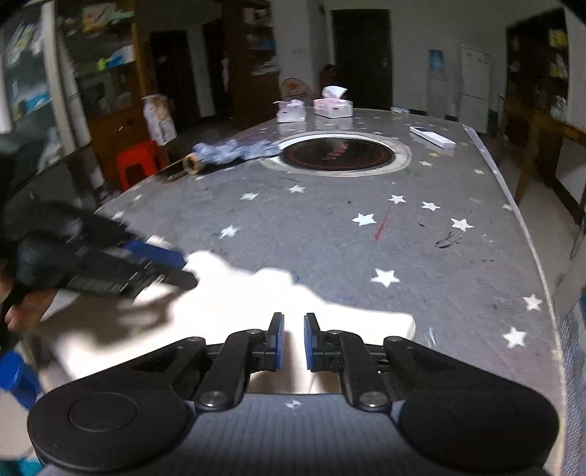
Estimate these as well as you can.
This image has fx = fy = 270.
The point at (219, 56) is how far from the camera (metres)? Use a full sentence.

Seen from the camera, the point at (219, 56) lies at a depth of 3.69 metres.

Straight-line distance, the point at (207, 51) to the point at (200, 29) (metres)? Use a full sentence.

The vector from the point at (207, 51) to the point at (200, 29) has a length of 0.51 metres.

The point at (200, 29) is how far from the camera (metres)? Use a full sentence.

Measured from the camera, the point at (200, 29) is 3.45 metres away.

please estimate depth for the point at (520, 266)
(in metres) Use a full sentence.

From the lens, the point at (520, 266) is about 0.23 metres away.

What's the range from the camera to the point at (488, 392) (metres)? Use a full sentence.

The camera depth at the point at (488, 392) is 0.05 metres.

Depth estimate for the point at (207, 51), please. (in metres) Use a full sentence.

The camera sees the point at (207, 51) at a depth of 3.69 metres.

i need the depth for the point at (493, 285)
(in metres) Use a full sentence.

From the viewpoint of this photo, the point at (493, 285) is 0.21 metres away.

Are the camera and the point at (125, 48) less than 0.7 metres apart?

No.

